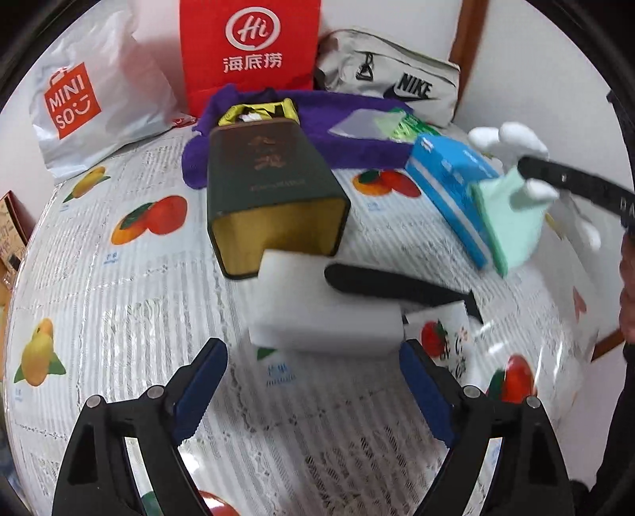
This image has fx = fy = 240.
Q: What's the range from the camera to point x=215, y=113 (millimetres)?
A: about 265 mm
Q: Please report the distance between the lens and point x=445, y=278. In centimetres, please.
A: about 18.2 cm
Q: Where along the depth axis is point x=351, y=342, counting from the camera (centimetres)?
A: about 11.8 cm
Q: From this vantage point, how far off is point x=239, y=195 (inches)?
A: about 4.7 in
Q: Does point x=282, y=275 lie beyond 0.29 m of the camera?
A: no
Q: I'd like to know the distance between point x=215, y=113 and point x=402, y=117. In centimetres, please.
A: about 26.9 cm
